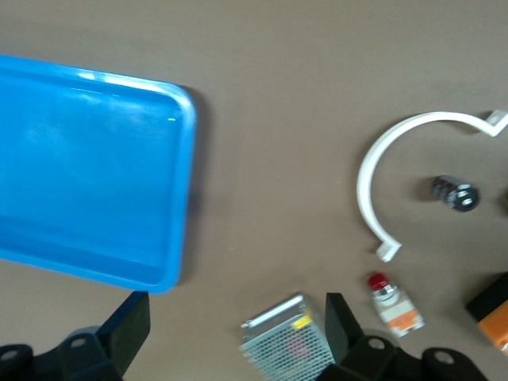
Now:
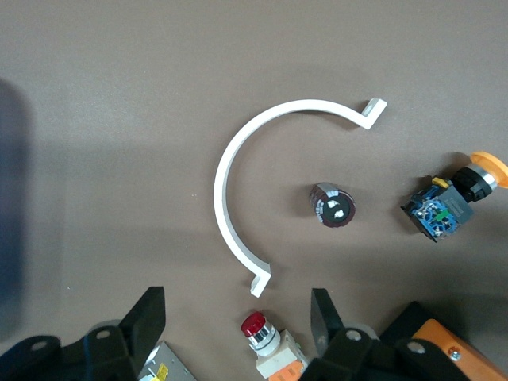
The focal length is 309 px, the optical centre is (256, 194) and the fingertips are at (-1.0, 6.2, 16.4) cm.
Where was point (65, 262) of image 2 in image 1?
[231, 230]
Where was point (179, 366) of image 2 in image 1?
[314, 310]
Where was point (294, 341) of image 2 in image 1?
[407, 296]
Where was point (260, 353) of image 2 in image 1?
[384, 303]
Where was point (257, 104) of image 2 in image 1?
[397, 113]
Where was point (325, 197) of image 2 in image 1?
[457, 188]
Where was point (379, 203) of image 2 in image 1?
[489, 193]
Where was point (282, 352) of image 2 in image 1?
[402, 303]
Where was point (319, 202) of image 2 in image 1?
[452, 192]
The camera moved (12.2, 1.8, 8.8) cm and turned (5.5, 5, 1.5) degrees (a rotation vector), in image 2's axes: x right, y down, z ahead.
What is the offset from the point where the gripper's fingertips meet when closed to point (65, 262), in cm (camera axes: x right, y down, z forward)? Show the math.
Match in image 1: (231, 230)
Lens distortion: small
Without the rotation = (231, 230) rotated by (-5.5, -5, -1.5) degrees = (204, 262)
Shift in x = 204 - 65 = 139 px
Pixels from centre = 204 - 256 = -52 px
Depth = (focal length × move right - pixels from centre × move ahead) / shift = (309 × 12.2 - (-52) × 8.8) / 139 = (3769.8 - (-457.6)) / 139 = 4227.4 / 139 = 30.4 cm
Right of the camera ≈ -19.0 cm
Down from the camera ≈ 6.8 cm
From the fingertips = (right, down, depth) - fingertips = (-19.0, 6.8, 30.4) - (-1.0, 6.2, 16.4) = (-18.0, 0.6, 14.0) cm
Between the fingers? no
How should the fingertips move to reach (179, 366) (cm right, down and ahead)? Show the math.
Match in image 1: (314, 310)
Lens distortion: small
Without the rotation = (314, 310) rotated by (-5.5, -5, -1.5) degrees = (292, 342)
Shift in x = 292 - 179 = 113 px
Pixels from centre = 292 - 256 = 36 px
Depth = (focal length × move right - pixels from centre × move ahead) / shift = (309 × 12.2 - 36 × 8.8) / 113 = (3769.8 - 316.8) / 113 = 3453 / 113 = 30.6 cm
Right of the camera ≈ -7.7 cm
Down from the camera ≈ 17.3 cm
From the fingertips = (right, down, depth) - fingertips = (-7.7, 17.3, 30.6) - (-1.0, 6.2, 16.4) = (-6.7, 11.1, 14.2) cm
Between the fingers? no
